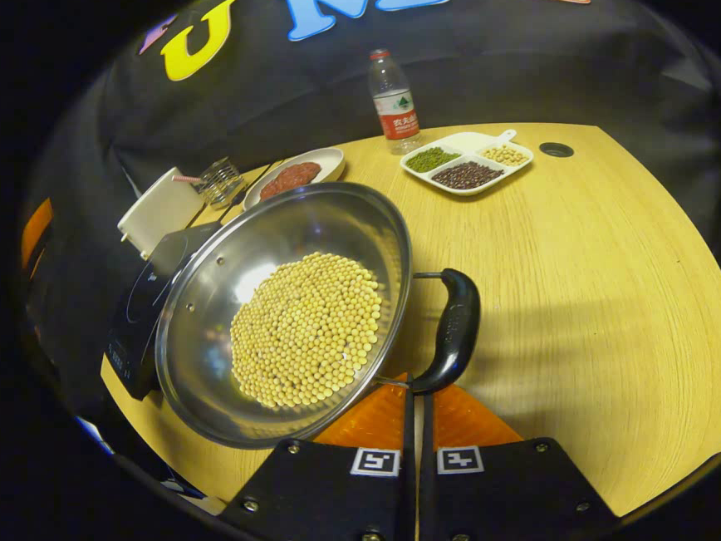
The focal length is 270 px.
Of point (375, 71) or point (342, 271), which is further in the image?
point (375, 71)

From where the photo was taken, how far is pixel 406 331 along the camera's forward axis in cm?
20.6

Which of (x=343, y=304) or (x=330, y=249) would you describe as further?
(x=330, y=249)

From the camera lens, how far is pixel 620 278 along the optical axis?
5.65 inches

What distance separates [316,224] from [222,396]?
22.0 cm

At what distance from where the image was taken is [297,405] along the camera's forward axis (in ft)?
0.601

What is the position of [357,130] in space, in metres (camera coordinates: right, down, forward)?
(-0.021, -0.349, 0.516)

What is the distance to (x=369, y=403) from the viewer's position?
0.358 feet

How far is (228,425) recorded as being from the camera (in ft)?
0.511

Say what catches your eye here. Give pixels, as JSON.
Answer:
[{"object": "handle", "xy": [454, 329]}]

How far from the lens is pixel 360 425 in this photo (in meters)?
0.092

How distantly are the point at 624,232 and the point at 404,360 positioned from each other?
25.6 cm

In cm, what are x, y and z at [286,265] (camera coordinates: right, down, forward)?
(-8.4, -0.6, 29.2)

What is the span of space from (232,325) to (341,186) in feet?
0.664

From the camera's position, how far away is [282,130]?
1.806 feet

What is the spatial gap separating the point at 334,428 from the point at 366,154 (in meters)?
0.501

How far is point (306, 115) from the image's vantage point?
0.507 m

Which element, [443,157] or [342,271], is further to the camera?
[443,157]
